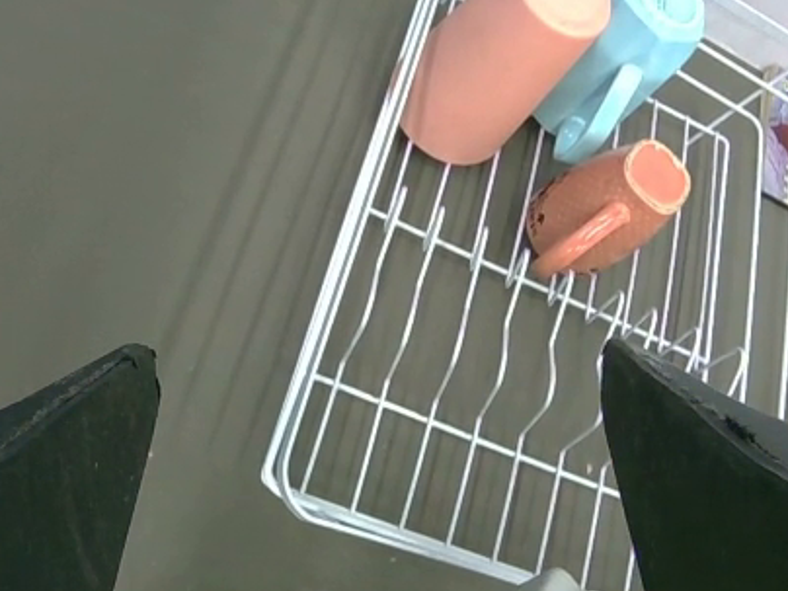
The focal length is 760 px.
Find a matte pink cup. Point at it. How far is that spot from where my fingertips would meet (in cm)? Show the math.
Where the fingertips would meet: at (375, 361), depth ≈ 14.9 cm
Matte pink cup: at (498, 55), depth ≈ 40.9 cm
Forward = object depth − fingertip depth = 40.9 − 14.9 = 26.0 cm
Right of the fingertips ≈ 6.8 cm
Down from the fingertips ≈ -13.1 cm
Straight-line distance = √(forward² + right² + down²) = √(26.0² + 6.8² + (-13.1)²) = 29.9 cm
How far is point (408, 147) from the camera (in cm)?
48.9
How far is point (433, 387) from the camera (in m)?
0.460
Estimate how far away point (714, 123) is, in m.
0.612
